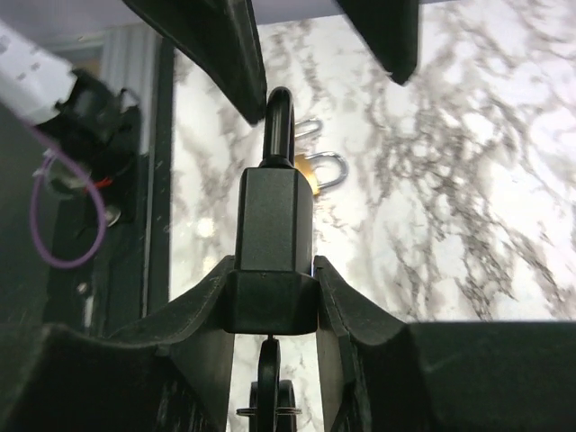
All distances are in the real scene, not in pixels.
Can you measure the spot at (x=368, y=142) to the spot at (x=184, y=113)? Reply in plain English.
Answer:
Close to 28.8 cm.
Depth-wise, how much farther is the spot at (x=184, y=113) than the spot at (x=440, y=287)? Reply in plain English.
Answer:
Close to 12.4 cm.
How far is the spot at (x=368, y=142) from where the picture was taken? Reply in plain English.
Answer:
51.4 cm.
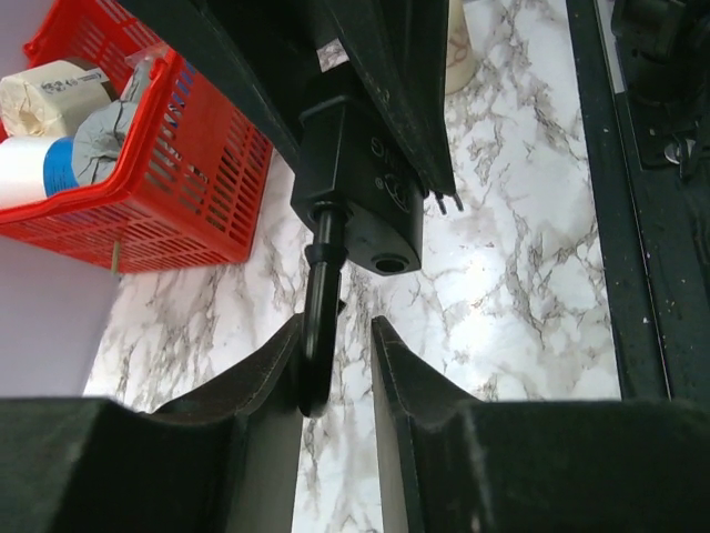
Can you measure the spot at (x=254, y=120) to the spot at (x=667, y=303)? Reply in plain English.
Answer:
Close to 41.4 cm.
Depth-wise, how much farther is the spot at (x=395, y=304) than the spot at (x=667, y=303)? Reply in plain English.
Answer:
Close to 10.8 cm.
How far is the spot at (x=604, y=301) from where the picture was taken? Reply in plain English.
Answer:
41.6 cm.
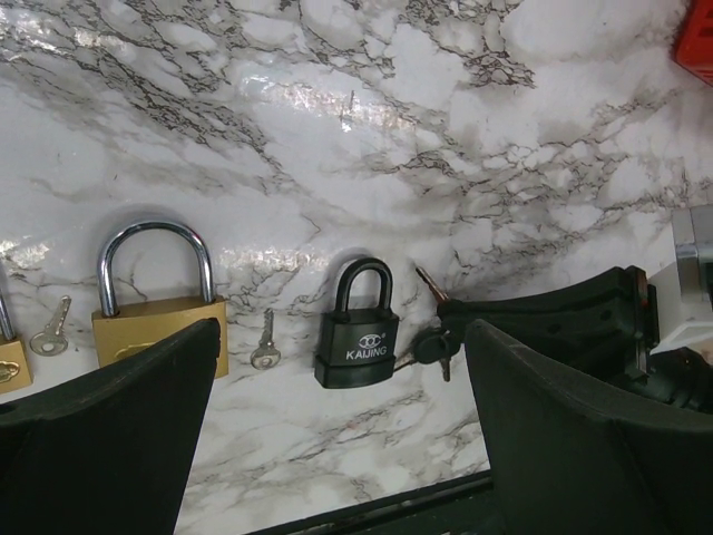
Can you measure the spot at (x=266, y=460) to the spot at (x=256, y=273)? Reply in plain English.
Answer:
Close to 15.2 cm.
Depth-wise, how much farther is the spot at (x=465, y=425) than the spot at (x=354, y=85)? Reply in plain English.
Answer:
Close to 18.1 cm.
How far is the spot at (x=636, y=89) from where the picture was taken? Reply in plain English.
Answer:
37.5 cm.
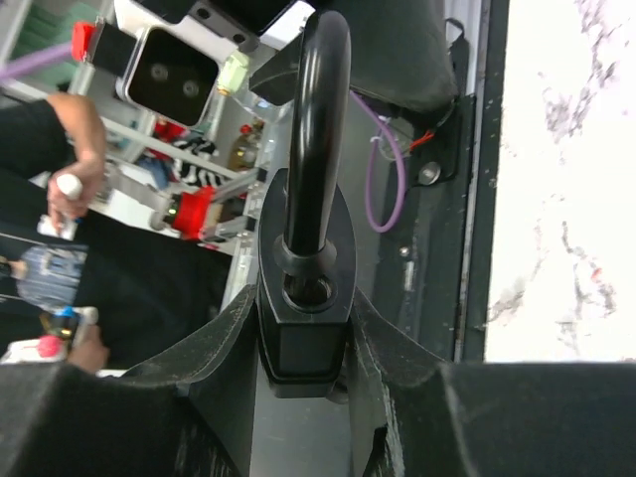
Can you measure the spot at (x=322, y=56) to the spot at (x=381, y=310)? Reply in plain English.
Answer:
Close to 44.8 cm.
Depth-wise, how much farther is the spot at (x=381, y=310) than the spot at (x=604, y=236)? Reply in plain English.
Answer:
Close to 17.2 cm.
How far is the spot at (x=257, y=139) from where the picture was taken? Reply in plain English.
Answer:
212.7 cm.
